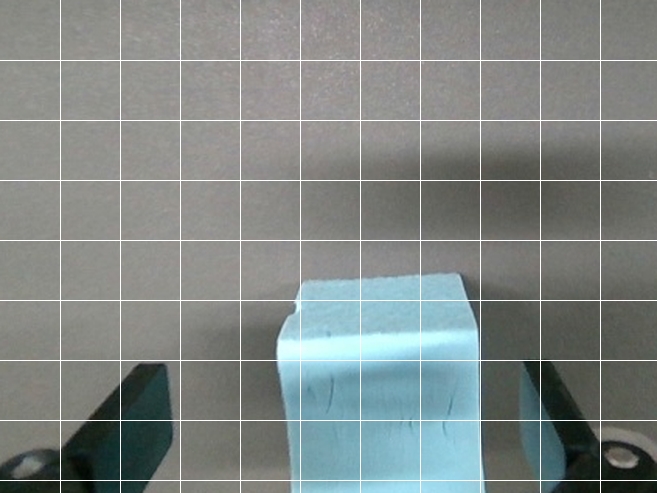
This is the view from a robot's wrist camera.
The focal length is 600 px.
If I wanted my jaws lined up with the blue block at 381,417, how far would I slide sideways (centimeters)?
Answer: right 0.9 cm
